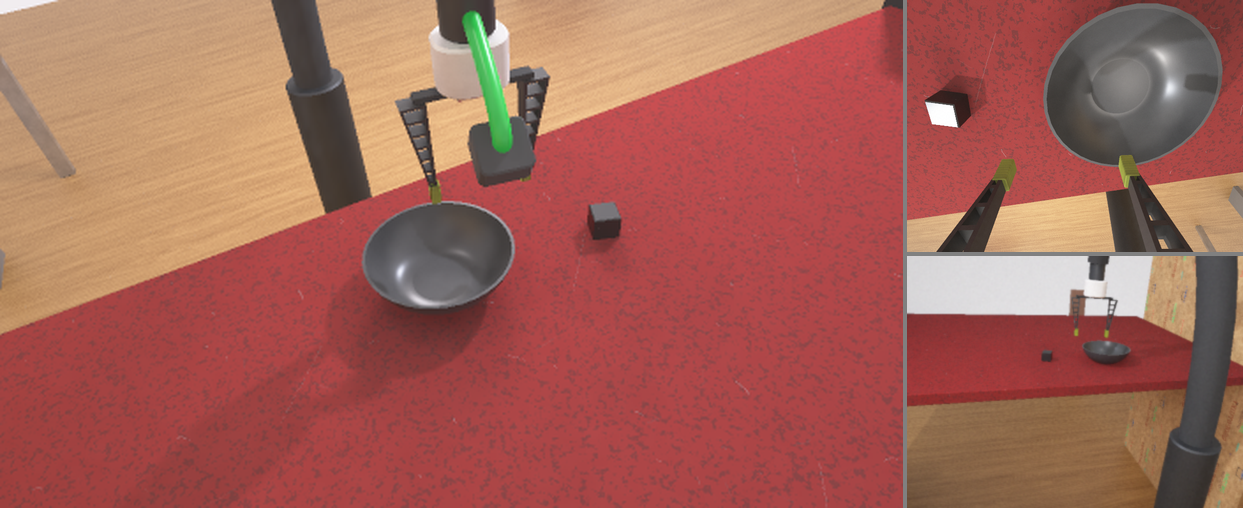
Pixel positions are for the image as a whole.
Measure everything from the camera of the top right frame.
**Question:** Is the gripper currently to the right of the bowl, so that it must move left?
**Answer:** Nope.

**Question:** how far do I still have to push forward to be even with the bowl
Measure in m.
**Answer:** 0.081

